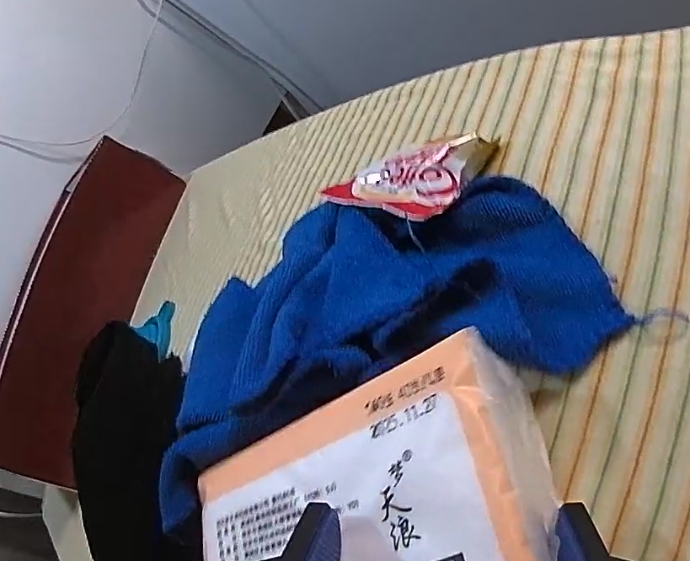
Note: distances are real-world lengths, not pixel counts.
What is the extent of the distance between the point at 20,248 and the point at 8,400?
0.245m

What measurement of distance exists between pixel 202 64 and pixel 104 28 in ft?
0.516

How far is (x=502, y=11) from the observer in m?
0.482

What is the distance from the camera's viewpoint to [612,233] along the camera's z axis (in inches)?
5.98

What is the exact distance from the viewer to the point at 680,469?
10.5cm

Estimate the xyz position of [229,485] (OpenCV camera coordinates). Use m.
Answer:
(-0.036, 0.058, 0.142)

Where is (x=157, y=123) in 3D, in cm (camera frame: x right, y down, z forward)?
(-25.4, -21.6, 64.7)

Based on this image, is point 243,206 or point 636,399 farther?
point 243,206

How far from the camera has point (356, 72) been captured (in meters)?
0.678

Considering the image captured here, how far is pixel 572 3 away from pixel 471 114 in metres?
0.332

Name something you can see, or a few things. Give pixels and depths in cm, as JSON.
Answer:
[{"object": "pack", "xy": [408, 521], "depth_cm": 10.1}, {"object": "blue towel", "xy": [408, 294], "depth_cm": 16.2}]

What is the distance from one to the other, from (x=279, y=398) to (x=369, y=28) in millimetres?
556

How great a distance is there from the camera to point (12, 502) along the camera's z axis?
0.506m

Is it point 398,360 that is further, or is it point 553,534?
point 398,360

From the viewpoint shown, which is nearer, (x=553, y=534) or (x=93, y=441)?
(x=553, y=534)

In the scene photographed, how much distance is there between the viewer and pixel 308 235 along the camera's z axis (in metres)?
0.210

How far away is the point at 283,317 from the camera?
0.171 m

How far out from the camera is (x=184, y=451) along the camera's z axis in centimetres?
16.4
